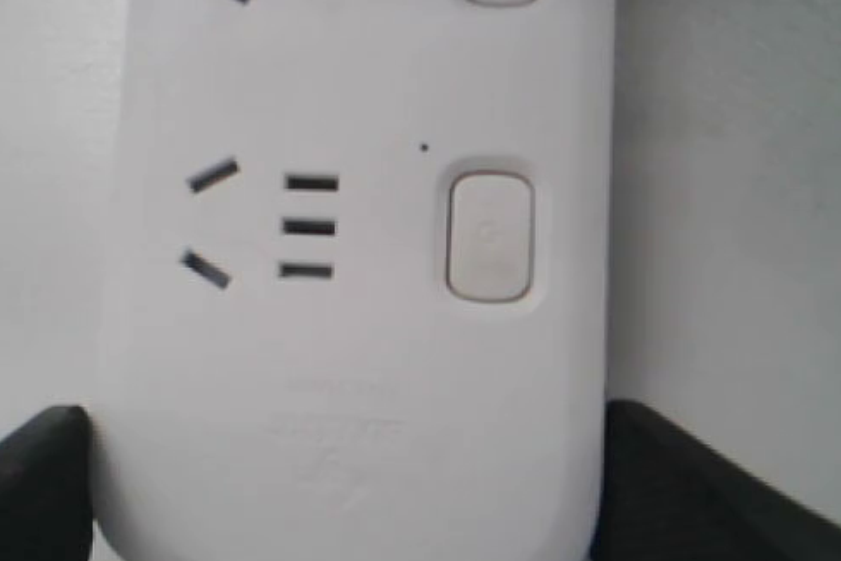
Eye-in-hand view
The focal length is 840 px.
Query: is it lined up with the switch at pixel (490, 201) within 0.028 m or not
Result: Nope
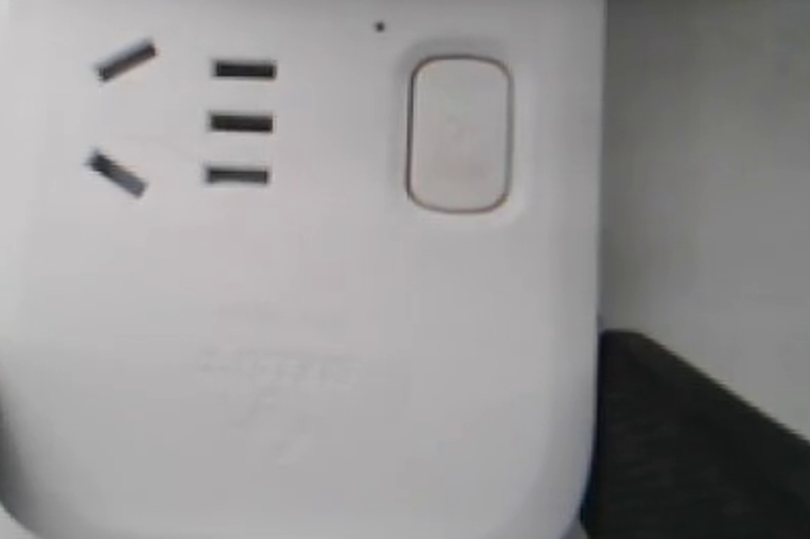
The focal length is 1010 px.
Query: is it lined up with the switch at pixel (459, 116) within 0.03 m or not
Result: Nope
